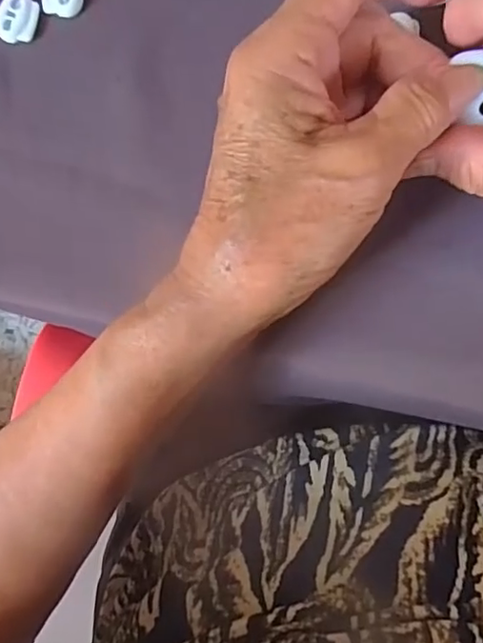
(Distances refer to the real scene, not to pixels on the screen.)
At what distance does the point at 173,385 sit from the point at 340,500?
0.11 metres

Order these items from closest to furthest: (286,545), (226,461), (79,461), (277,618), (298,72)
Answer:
(298,72)
(79,461)
(277,618)
(286,545)
(226,461)

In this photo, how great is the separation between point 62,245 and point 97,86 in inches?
2.94

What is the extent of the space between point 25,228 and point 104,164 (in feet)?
0.16

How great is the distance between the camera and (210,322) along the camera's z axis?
18.4cm

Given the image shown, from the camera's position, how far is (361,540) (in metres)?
0.24

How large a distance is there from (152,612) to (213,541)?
0.144 feet

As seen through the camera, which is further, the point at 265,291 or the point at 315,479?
the point at 315,479

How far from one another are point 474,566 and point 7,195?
10.27 inches

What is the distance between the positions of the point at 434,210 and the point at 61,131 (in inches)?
6.73

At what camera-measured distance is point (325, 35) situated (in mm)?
181

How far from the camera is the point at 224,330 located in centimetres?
18.5

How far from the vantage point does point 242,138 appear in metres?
0.18

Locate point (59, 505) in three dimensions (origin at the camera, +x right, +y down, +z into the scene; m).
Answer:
(-0.068, 0.069, 0.215)

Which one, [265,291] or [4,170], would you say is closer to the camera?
[265,291]

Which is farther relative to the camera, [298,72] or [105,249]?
[105,249]

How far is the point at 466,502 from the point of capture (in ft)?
0.82

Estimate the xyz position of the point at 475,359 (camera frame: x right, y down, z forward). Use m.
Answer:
(0.101, 0.016, 0.252)

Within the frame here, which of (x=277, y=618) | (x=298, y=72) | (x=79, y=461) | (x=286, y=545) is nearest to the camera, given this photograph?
(x=298, y=72)

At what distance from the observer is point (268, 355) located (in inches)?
10.10

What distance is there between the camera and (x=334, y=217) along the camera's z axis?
0.17m

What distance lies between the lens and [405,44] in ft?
0.66

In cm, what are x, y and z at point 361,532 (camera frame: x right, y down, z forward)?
(5.1, 8.9, 24.5)
